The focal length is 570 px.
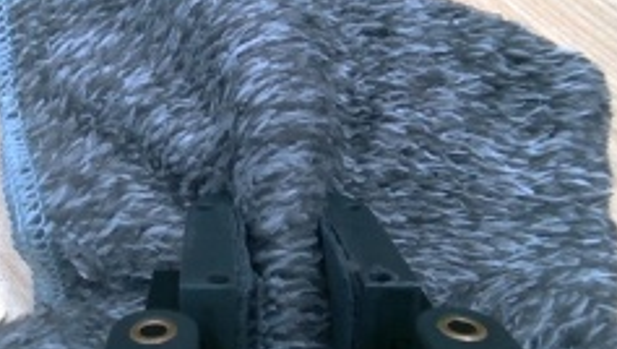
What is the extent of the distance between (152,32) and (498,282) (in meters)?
0.096

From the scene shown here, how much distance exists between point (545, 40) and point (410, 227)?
0.077m

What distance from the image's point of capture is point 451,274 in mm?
107

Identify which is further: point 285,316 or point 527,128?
point 527,128

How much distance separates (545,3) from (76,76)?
13.7 cm

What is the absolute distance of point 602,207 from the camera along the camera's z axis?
127 mm

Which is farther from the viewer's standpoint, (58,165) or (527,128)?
(527,128)

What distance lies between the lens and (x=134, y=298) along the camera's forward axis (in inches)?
3.66

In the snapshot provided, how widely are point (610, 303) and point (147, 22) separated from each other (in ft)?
0.382

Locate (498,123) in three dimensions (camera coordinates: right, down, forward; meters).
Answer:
(0.044, -0.012, 0.140)

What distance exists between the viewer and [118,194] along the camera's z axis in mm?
104

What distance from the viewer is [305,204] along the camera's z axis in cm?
9.5

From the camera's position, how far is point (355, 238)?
0.086 m

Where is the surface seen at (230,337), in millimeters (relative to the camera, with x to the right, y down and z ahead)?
(-10, 21, 70)

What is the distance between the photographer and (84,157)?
0.111m

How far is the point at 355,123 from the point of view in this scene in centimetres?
12.8

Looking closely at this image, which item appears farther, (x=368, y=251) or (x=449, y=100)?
(x=449, y=100)

